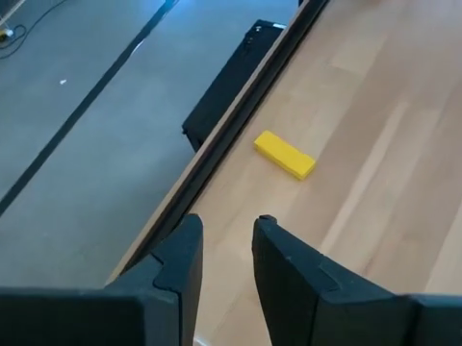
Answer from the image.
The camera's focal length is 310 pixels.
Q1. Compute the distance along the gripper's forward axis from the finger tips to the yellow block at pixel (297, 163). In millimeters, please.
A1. 244

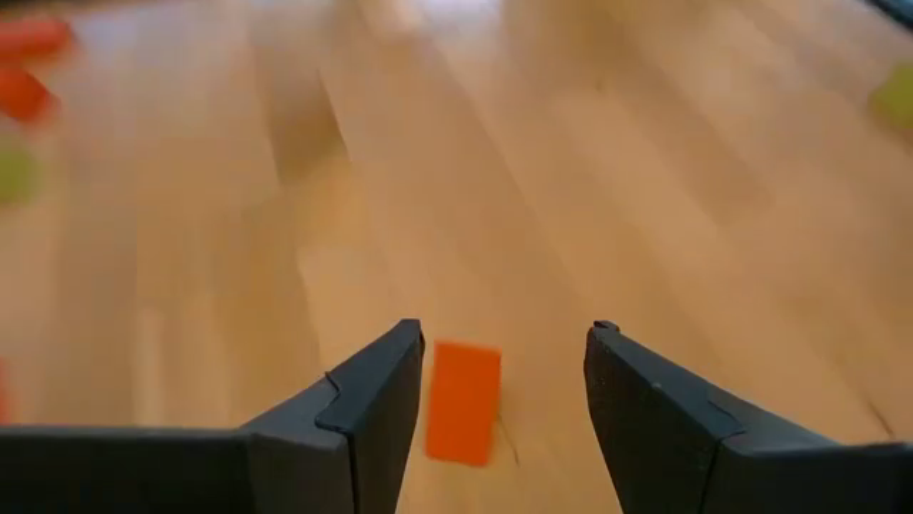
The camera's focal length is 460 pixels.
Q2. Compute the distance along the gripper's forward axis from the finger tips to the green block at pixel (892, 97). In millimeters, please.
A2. 231

